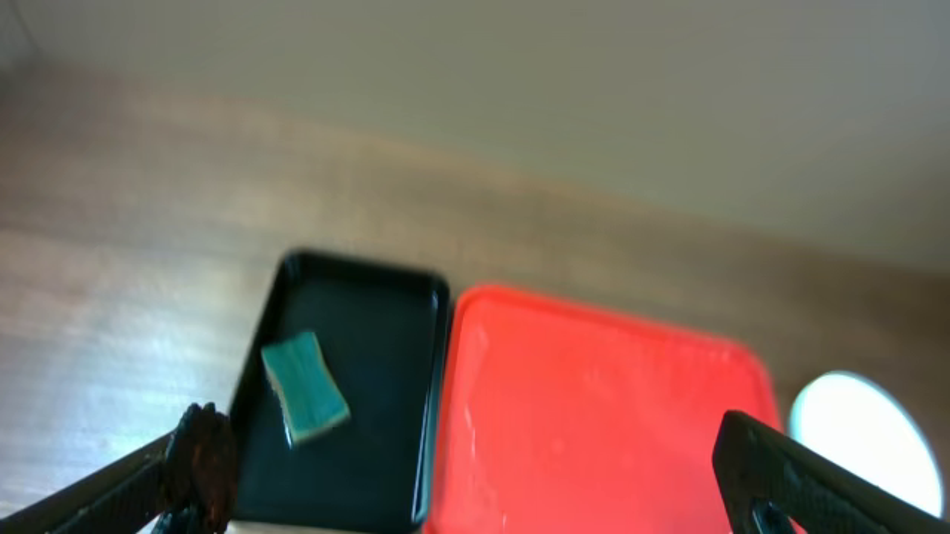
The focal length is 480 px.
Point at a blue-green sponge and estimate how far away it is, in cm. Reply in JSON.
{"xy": [305, 389], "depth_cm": 45.0}
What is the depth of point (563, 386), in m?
0.54
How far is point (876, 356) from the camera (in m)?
0.68
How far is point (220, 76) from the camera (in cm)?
63.4
